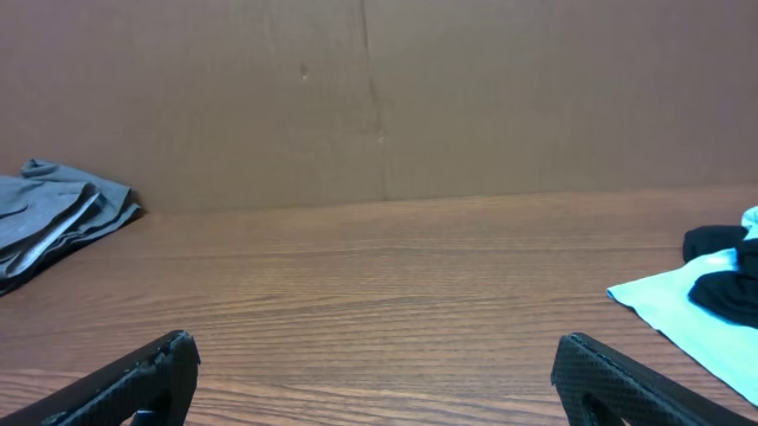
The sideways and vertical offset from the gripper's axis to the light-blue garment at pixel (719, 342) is 27.1 cm right and 14.8 cm down.
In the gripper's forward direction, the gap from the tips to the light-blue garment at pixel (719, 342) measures 16.1 cm.
